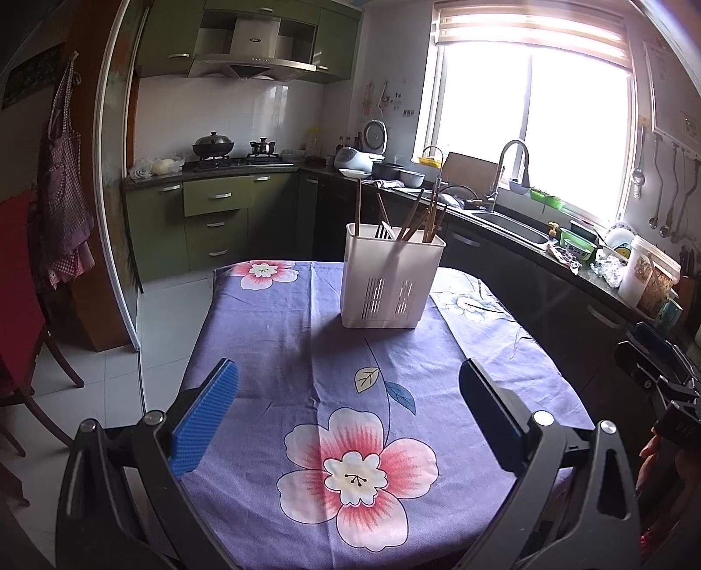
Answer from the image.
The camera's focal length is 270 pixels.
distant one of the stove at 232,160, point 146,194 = stove at 232,160
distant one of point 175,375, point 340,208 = point 340,208
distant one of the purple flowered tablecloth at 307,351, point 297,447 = purple flowered tablecloth at 307,351
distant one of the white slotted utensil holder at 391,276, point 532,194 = point 532,194
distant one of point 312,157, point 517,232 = point 312,157
